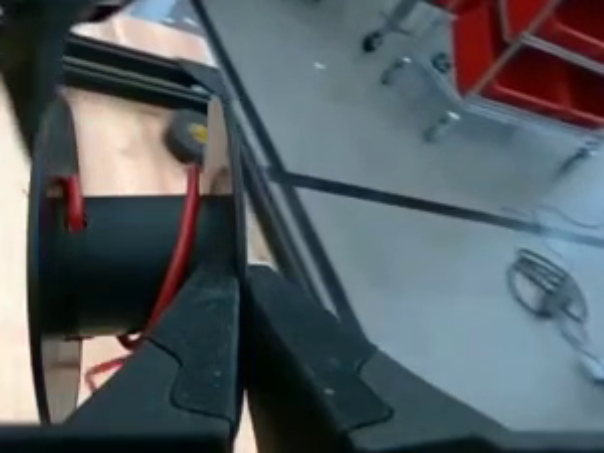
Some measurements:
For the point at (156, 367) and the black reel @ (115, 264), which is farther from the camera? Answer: The farther one is the black reel @ (115, 264).
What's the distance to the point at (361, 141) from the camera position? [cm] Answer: Looks like 279.3 cm.
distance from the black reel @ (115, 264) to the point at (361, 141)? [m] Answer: About 2.717 m, straight-line.
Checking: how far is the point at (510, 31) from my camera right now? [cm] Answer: The depth is 298.4 cm.
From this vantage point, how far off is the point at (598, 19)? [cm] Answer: The point at (598, 19) sits about 320.6 cm away.
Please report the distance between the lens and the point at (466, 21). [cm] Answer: The camera is 323.0 cm from the point at (466, 21).
